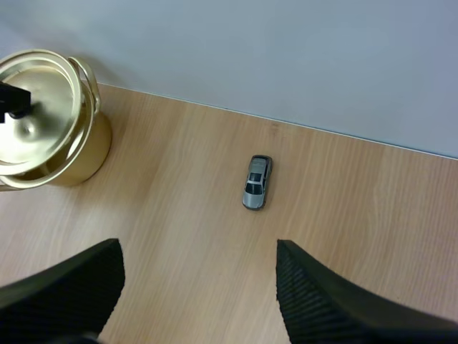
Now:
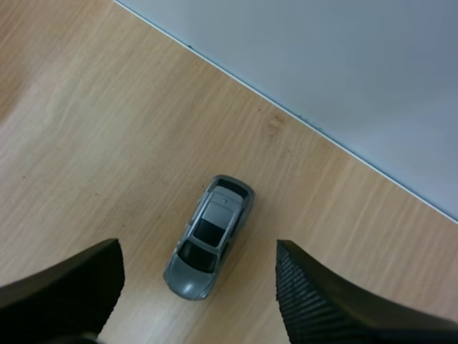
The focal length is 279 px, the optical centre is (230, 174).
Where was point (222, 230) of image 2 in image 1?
[260, 174]
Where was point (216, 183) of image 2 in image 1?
[253, 158]
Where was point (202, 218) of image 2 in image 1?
[251, 172]
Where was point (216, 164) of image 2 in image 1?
[252, 153]
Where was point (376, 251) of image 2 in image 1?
[340, 167]
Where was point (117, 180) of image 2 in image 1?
[212, 173]
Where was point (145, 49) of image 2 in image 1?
[208, 116]
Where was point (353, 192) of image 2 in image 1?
[320, 145]
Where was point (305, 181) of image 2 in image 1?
[295, 147]
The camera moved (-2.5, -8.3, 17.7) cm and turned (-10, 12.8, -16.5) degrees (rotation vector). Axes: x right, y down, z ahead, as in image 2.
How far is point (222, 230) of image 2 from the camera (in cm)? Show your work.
Same point in image 1: (260, 174)
Lens distortion: small
Without the rotation = (260, 174) rotated by (10, -12.8, 16.5) degrees = (204, 125)
Shift in y = 125 - 230 = -105 px
Pixels from centre = 125 - 174 = -49 px
Depth = (focal length × move down - pixels from centre × move ahead) / shift = (279 × (-8.3) - (-49) × 17.7) / (-105) = (-2315.7 - (-867.3)) / (-105) = -1448.4 / (-105) = 13.8 cm
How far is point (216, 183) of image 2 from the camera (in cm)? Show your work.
Same point in image 1: (253, 158)
Lens distortion: small
Without the rotation = (253, 158) rotated by (10, -12.8, 16.5) degrees = (202, 107)
Shift in y = 107 - 183 = -76 px
Pixels from centre = 107 - 174 = -67 px
Depth = (focal length × move down - pixels from centre × move ahead) / shift = (279 × (-8.3) - (-67) × 17.7) / (-76) = (-2315.7 - (-1185.9)) / (-76) = -1129.8 / (-76) = 14.9 cm
